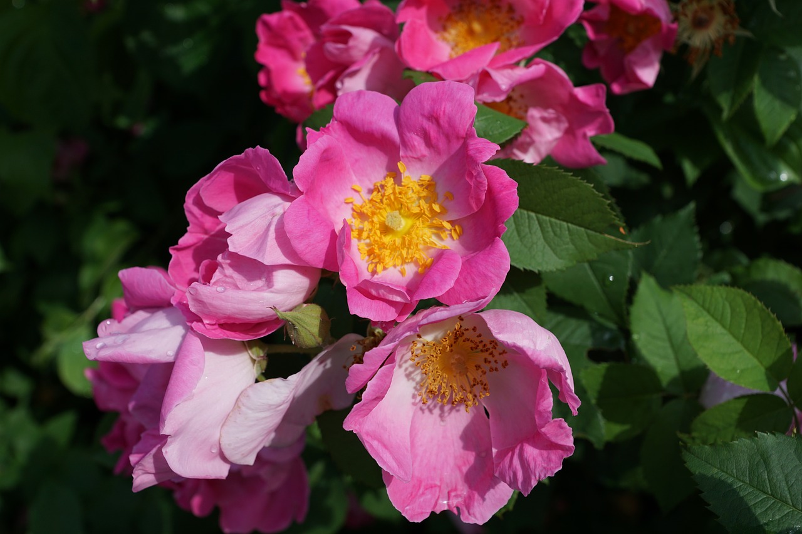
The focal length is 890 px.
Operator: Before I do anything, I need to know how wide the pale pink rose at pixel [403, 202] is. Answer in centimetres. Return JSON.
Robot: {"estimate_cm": 6.2}
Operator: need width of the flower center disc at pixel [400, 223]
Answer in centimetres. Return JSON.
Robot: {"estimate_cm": 3.0}
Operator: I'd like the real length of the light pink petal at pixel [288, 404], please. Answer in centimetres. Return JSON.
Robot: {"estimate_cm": 4.8}
